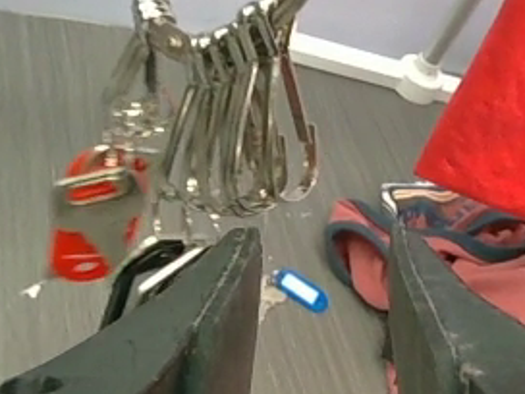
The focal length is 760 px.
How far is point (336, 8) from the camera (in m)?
0.91
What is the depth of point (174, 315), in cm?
9.7
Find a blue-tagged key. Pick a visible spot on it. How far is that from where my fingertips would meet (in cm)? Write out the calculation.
Where the fingertips would meet: at (322, 246), depth ≈ 14.9 cm
Blue-tagged key: at (286, 281), depth ≈ 61.4 cm
Forward = object depth - fingertip depth = 61.4 - 14.9 = 46.5 cm
Right of the fingertips ≈ -3.5 cm
Down from the fingertips ≈ 8.4 cm
Total distance = sqrt(forward^2 + right^2 + down^2) = sqrt(46.5^2 + (-3.5)^2 + 8.4^2) = 47.4 cm
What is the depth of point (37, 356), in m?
0.49
